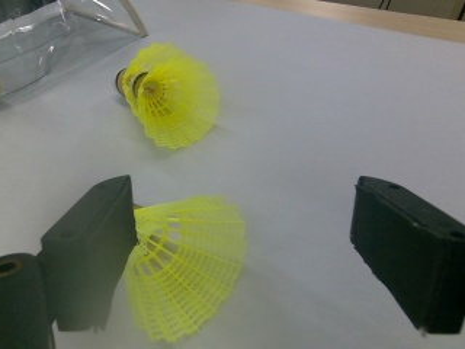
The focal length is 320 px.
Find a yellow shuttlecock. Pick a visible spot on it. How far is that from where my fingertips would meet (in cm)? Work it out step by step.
Where the fingertips would meet: pixel (239, 198), depth ≈ 11.2 cm
Yellow shuttlecock: pixel (166, 83), depth ≈ 25.8 cm
Forward = object depth - fingertip depth = 25.8 - 11.2 = 14.6 cm
Right of the fingertips ≈ -4.8 cm
Down from the fingertips ≈ -8.3 cm
Straight-line distance = √(forward² + right² + down²) = √(14.6² + (-4.8)² + (-8.3)²) = 17.5 cm
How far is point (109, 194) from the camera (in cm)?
8.6
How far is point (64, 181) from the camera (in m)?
0.230
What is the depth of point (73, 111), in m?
0.293
